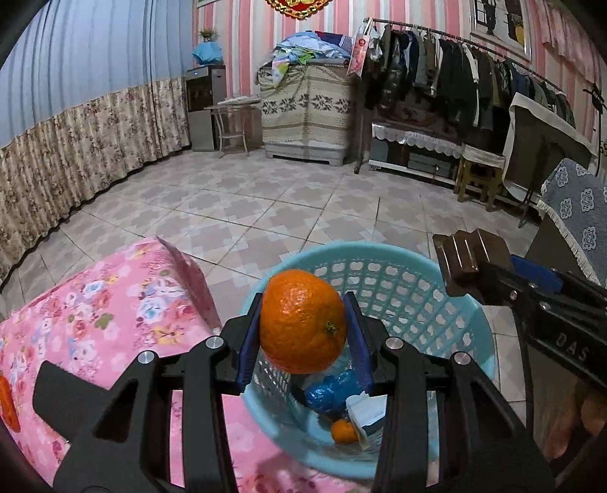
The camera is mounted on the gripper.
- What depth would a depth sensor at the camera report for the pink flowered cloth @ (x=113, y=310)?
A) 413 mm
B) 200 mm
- B)
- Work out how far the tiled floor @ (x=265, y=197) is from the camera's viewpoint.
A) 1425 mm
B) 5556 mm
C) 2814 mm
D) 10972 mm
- A)
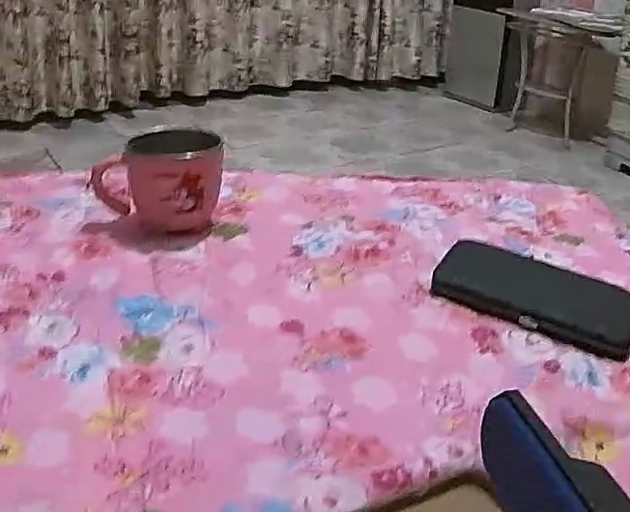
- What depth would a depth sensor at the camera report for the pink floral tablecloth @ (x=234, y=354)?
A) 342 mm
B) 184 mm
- A)
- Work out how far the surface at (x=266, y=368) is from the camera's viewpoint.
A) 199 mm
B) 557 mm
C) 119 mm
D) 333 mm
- D)
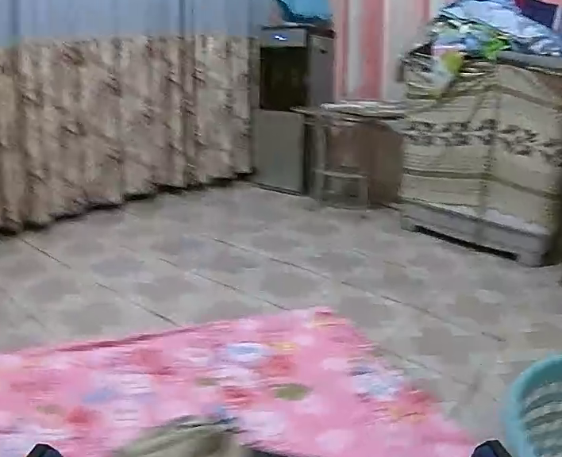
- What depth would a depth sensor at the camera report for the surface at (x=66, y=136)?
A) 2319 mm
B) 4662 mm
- A)
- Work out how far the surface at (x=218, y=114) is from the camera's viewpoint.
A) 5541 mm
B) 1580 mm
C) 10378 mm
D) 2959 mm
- D)
